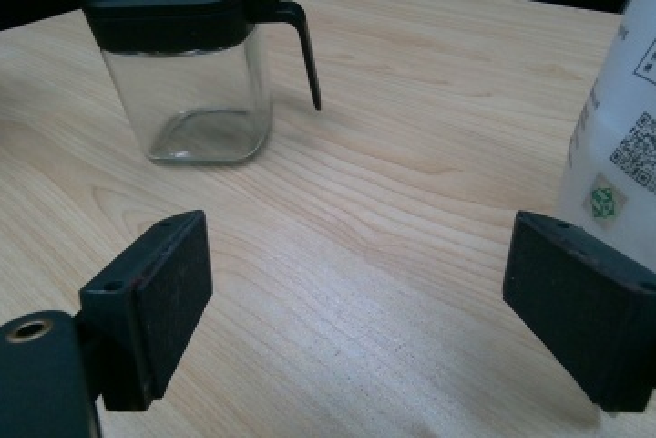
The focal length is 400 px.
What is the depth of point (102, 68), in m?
0.33
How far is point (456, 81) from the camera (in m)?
0.29
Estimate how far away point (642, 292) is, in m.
0.06
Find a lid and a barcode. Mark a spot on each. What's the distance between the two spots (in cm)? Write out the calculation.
Lid: pixel (166, 26), depth ~ 17.0 cm
Barcode: pixel (655, 157), depth ~ 9.7 cm
Difference in the image plane ~ 16.5 cm
Depth difference = 17.0 - 9.7 = 7.3 cm
Straight-line distance = sqrt(difference in the image plane**2 + depth difference**2) = sqrt(16.5**2 + 7.3**2) = 18.0 cm
